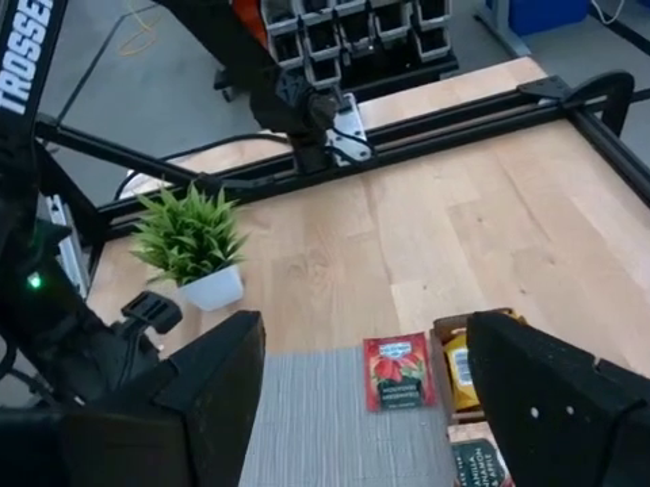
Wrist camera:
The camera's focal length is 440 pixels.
**If the robot grabbed at the view's centre and missed the plant near (190, 242), on which side of the plant near (190, 242) did that attempt land, left or right?**
right

**If you packed items into a bag while scanning the picture left to right, would the plant near (190, 242) go in after the red tea packet near (400, 386)?**
no

**Suppose a robot drags the yellow packet near (454, 349) a little to the right. Relative to the image, is that away from the centre or toward the centre?**
away from the centre

**If the items were numbered upward starting from the bottom of the picture, which of the plant near (190, 242) or the yellow packet near (454, 349) gets the smaller number?**
the yellow packet

